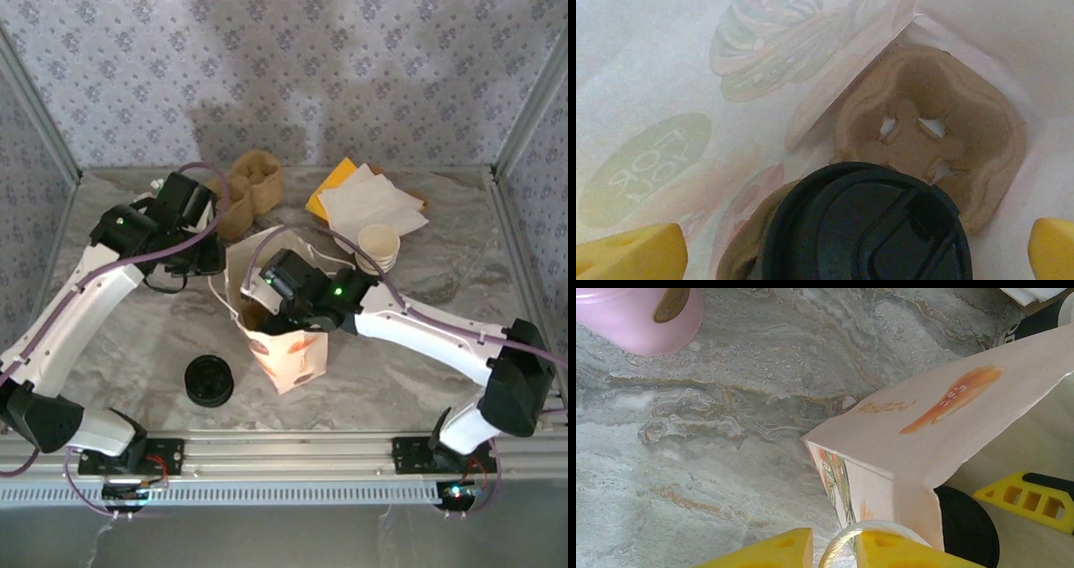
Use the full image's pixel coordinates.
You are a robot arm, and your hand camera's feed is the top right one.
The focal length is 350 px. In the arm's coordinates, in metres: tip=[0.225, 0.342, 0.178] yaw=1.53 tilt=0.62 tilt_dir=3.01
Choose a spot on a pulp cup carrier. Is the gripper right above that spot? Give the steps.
Pulp cup carrier: at (961, 116)
Where the gripper would land: (843, 196)
Error right in the picture ~ 0.088 m
Error up in the picture ~ 0.057 m
Picture right, in the arm's axes = (cos(yaw), sin(yaw)) = (cos(1.53), sin(1.53)) = (0.041, 0.999)
Picture up, in the arm's axes = (-sin(yaw), cos(yaw)) = (-0.999, 0.041)
Move = error right * picture right + error up * picture up = 0.088 * (0.041, 0.999) + 0.057 * (-0.999, 0.041) = (-0.053, 0.090) m
Goal = tip + move = (0.225, 0.342) + (-0.053, 0.090) = (0.172, 0.432) m
Length of the move = sqrt((-0.053)**2 + 0.090**2) = 0.104 m
Lined up (within 0.02 m)? 0.104 >= 0.02, so no
